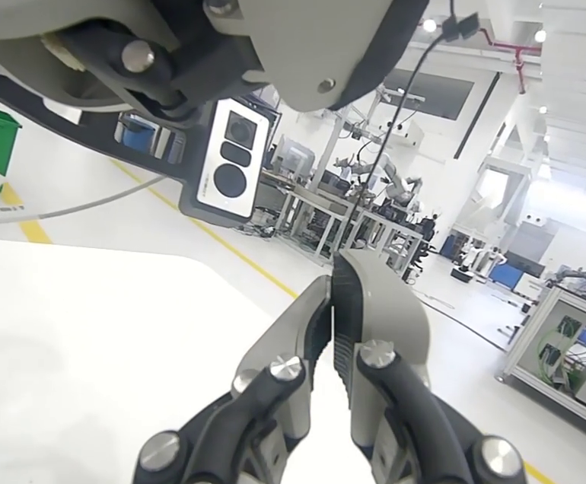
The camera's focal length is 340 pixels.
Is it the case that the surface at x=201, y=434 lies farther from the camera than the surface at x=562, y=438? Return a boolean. False
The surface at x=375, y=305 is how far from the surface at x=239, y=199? 4.8 inches
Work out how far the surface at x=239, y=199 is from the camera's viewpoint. 7.7 inches
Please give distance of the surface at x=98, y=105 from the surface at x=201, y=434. 4.0 inches
